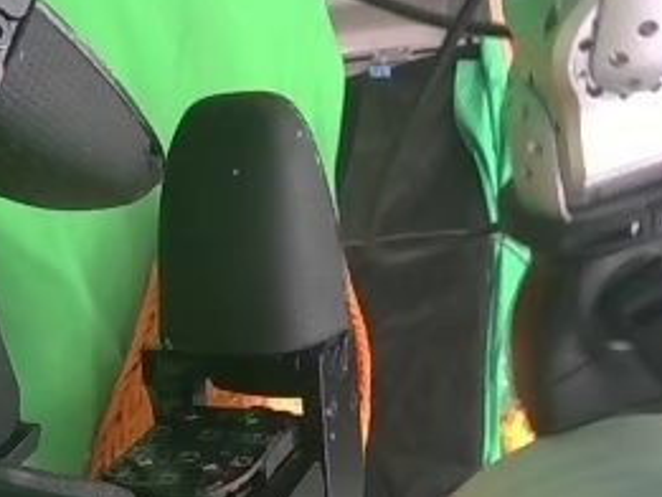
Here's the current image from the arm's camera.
What's the difference between how far point 178,54 is and how far point 54,412 is from the camera? Give it in cm.
Answer:
17.3
What's the difference between how far point 473,105 is and how far point 589,133 is from the camera? Give it in cm.
Answer:
110.2
What's the difference between how far point 493,335 is and how far point 259,31 is from the camera? Give it in cm.
Answer:
51.3
how about point 455,84, is it farther than 300 centimetres from the camera
Answer:
nope
